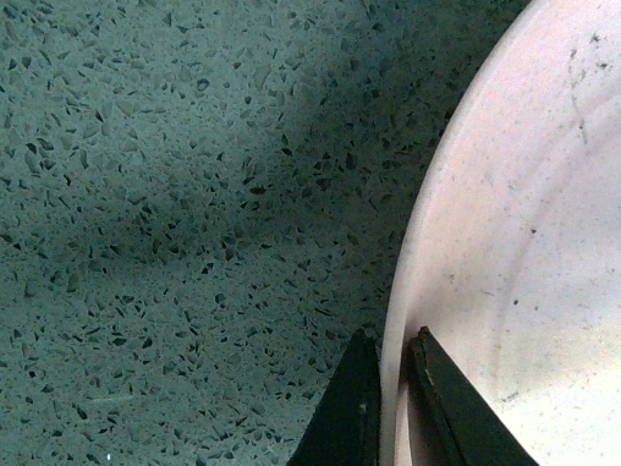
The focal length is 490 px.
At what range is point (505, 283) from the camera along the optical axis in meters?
0.11

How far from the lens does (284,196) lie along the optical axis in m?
0.11

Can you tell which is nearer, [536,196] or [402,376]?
[402,376]

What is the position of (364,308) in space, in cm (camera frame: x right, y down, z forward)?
(1.3, 1.8, 11.5)

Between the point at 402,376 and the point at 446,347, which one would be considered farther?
the point at 446,347

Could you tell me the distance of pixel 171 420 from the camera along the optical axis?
0.11 metres

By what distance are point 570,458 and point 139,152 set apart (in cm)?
12.6

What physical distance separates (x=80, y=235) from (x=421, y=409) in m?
0.08

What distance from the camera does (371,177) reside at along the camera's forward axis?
0.12 m

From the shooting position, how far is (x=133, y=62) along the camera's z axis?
0.11 metres

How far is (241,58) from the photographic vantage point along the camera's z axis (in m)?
0.11

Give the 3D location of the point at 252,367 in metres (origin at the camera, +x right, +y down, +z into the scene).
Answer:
(-0.013, 0.032, 0.115)

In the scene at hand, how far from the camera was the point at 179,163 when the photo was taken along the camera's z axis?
4.43 inches

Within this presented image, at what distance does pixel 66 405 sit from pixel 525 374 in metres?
0.11

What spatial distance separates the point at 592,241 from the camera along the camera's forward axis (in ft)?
0.37

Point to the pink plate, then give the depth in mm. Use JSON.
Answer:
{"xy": [587, 262], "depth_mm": 114}
